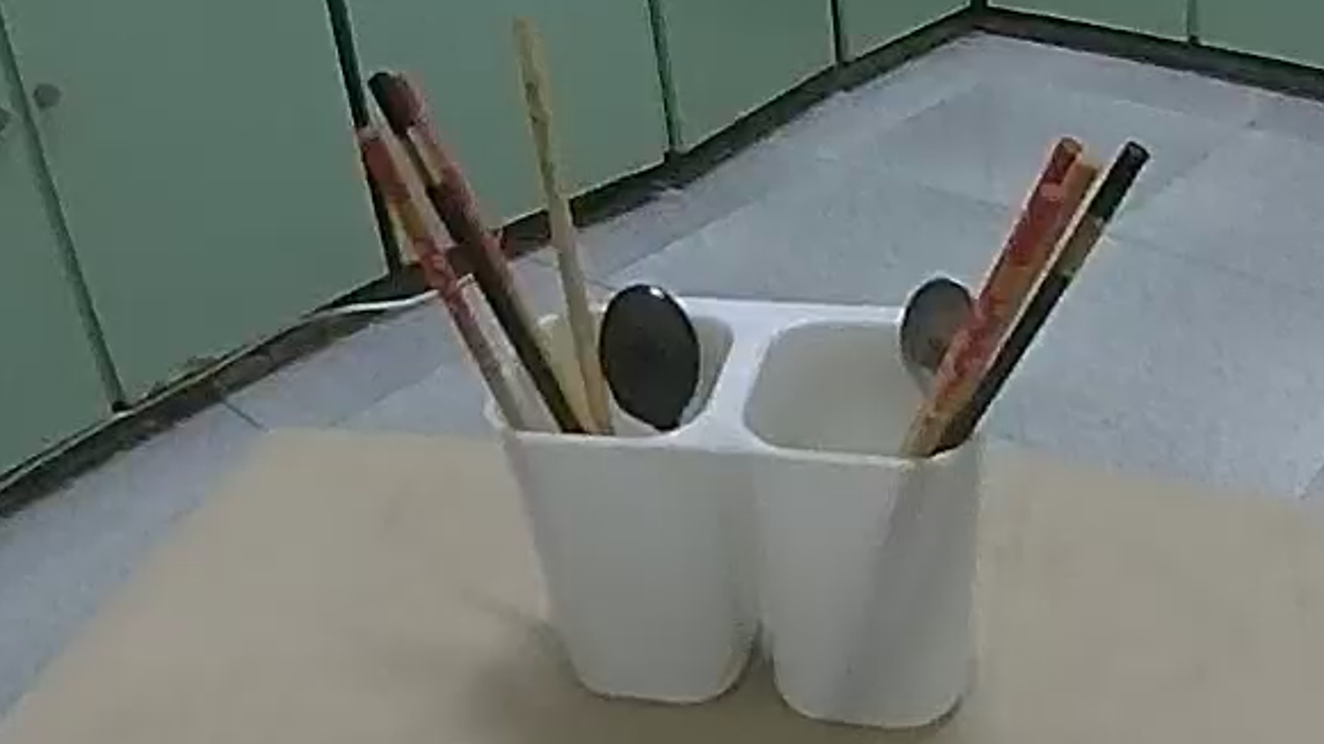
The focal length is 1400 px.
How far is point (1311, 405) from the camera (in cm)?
147.4
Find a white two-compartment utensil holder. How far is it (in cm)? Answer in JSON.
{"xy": [774, 514], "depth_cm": 41.8}
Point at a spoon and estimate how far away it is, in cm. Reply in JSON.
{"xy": [649, 338], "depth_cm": 46.9}
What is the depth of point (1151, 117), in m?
2.233
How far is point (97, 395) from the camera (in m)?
1.632
